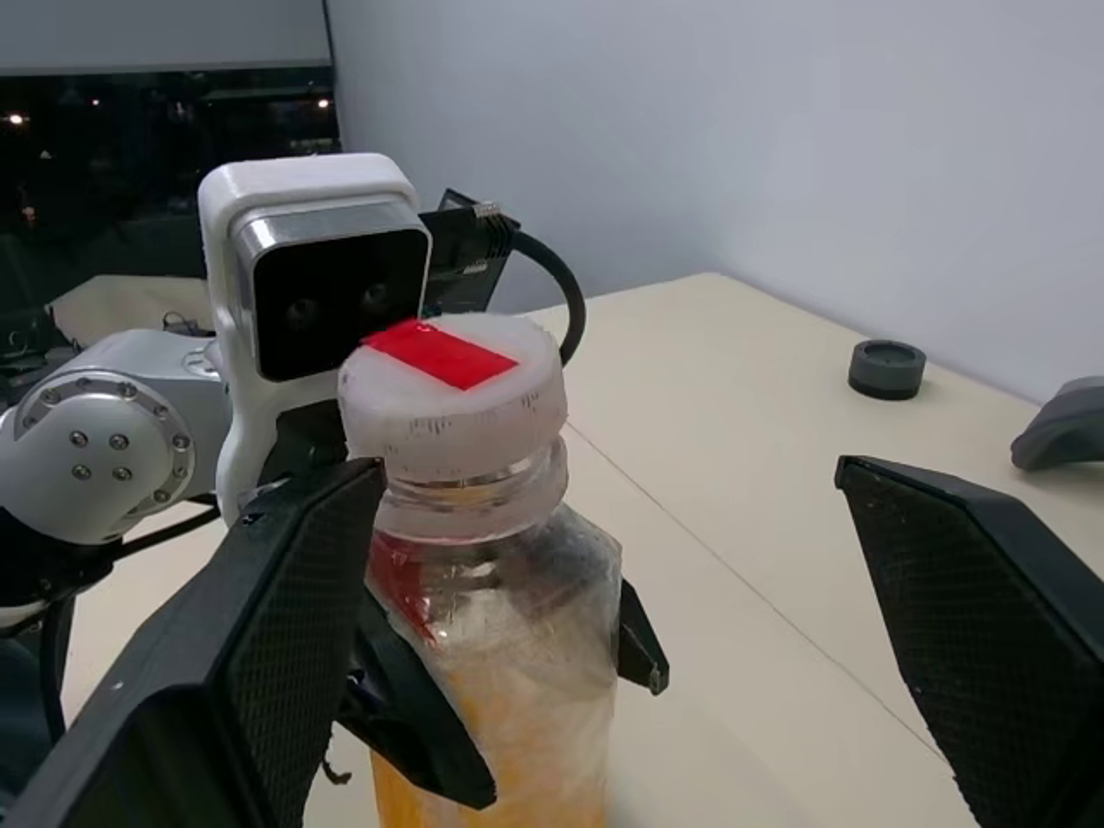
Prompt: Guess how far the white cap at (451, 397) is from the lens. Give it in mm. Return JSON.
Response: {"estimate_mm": 117}

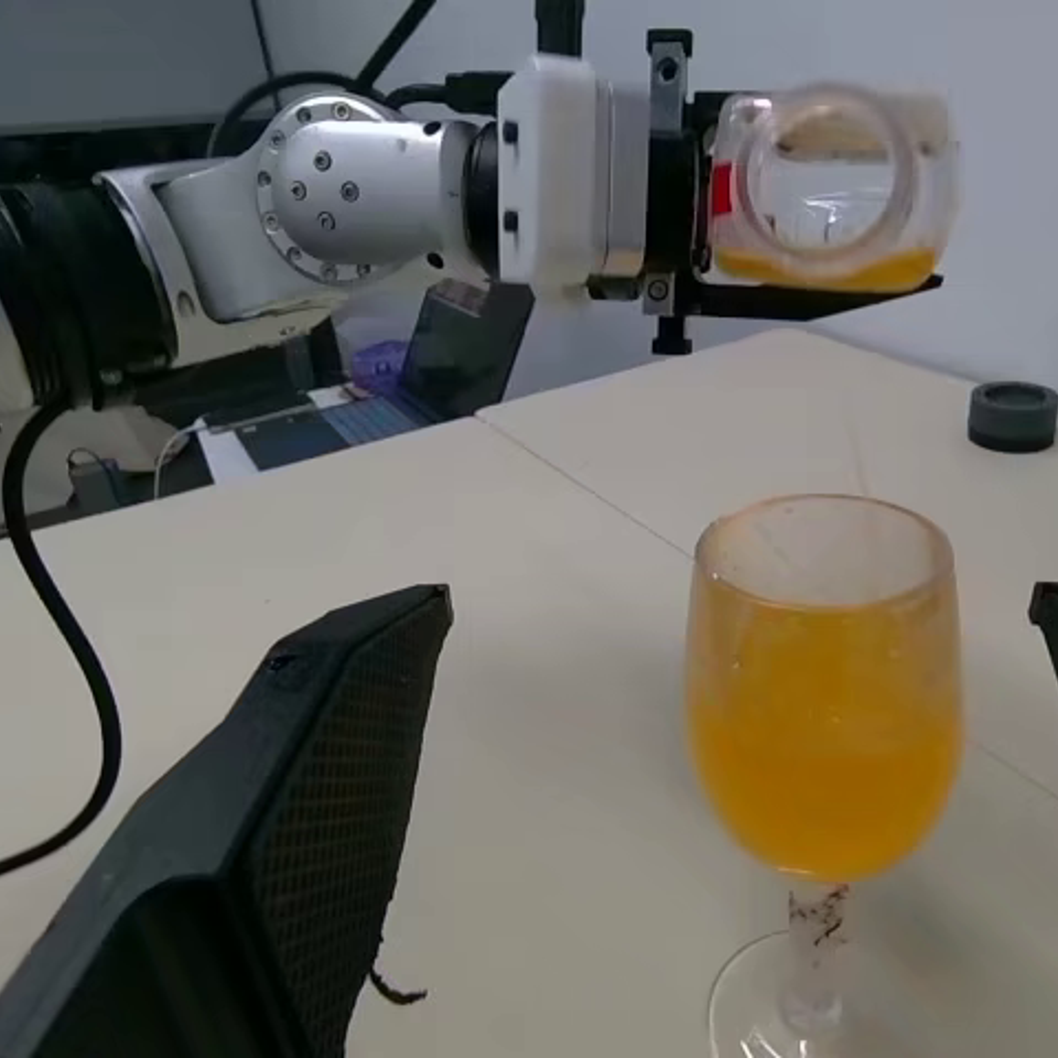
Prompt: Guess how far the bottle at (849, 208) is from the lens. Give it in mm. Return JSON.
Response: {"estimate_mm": 214}

